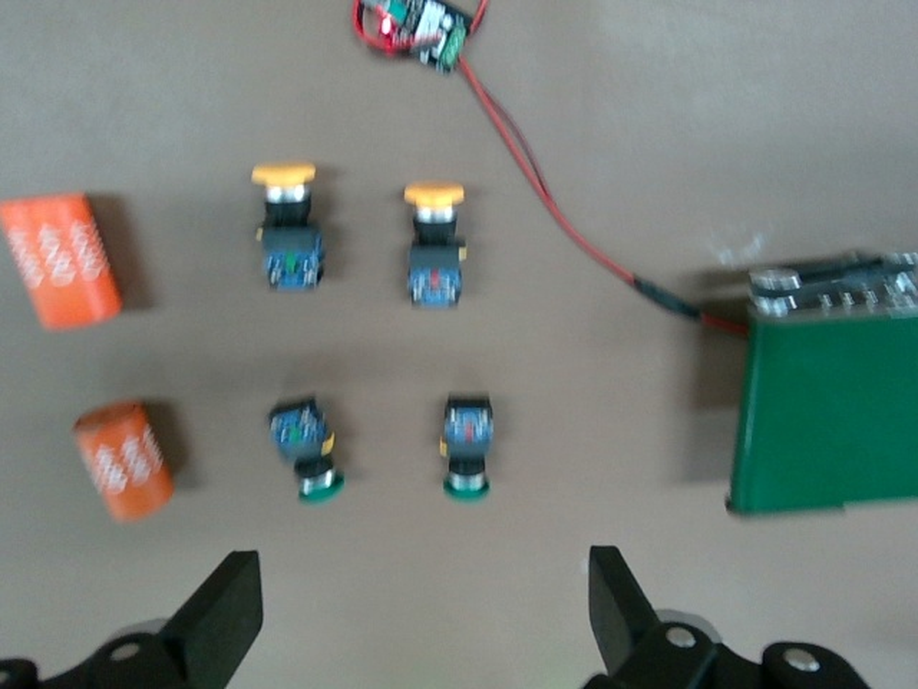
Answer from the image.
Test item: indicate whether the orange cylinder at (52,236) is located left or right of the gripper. left
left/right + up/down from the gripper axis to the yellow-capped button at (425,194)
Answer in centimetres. left by 1.4, up by 14.4
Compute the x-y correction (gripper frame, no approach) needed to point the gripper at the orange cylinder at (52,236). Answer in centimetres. left by 24.7, up by 11.8
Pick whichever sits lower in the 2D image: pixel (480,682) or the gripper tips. pixel (480,682)
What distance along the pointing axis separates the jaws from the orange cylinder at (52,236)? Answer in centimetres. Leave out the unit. 19.0
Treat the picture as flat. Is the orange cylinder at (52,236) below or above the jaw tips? above
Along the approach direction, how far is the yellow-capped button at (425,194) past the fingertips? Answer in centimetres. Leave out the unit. 20.3
